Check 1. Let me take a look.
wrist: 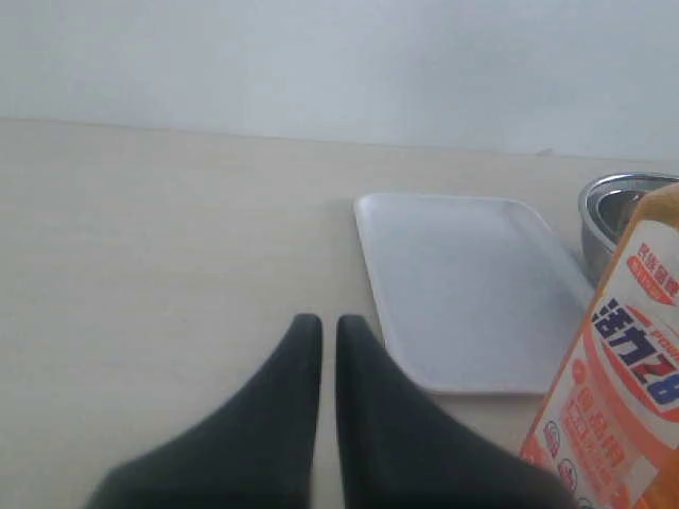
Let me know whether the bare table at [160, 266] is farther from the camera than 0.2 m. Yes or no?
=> Yes
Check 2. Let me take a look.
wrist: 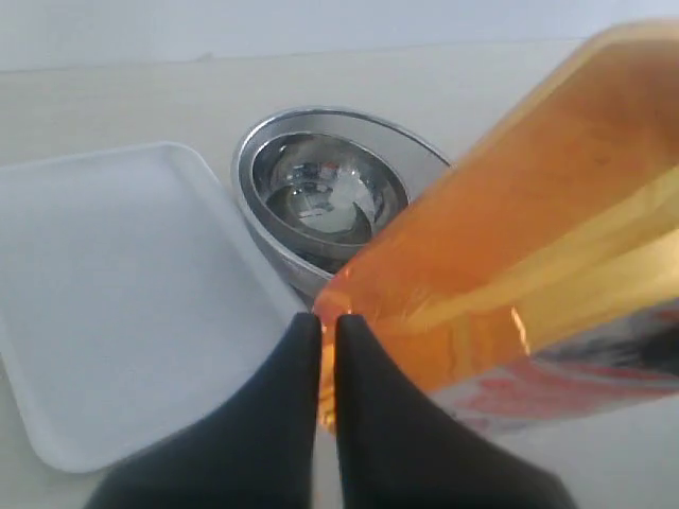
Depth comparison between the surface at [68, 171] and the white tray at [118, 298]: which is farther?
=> surface at [68, 171]
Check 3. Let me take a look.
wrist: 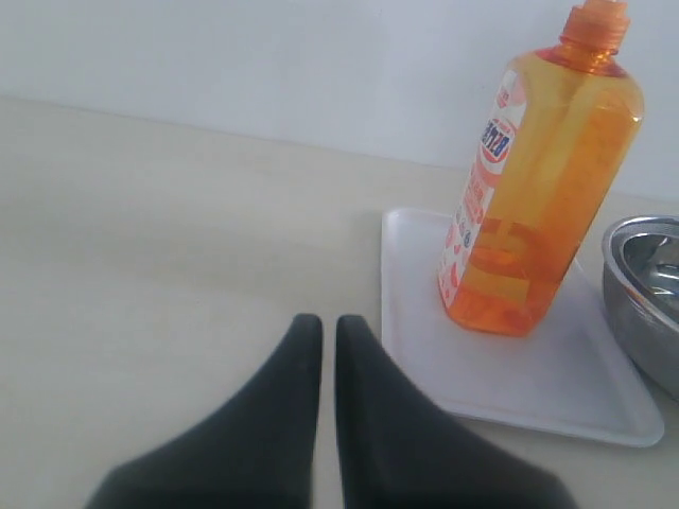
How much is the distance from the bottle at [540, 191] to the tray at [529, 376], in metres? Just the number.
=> 0.140
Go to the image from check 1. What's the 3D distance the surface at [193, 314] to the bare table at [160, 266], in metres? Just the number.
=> 0.067
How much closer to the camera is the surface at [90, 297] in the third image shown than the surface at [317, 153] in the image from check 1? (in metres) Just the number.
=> 0.269
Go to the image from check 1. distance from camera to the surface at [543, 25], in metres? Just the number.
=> 0.625
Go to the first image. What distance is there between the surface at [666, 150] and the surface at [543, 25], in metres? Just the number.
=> 0.267
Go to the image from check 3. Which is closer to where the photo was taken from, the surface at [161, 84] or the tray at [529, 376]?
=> tray at [529, 376]
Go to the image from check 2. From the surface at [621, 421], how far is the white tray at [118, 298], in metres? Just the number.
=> 0.406
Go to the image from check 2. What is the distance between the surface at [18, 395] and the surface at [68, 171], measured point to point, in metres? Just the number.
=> 0.213
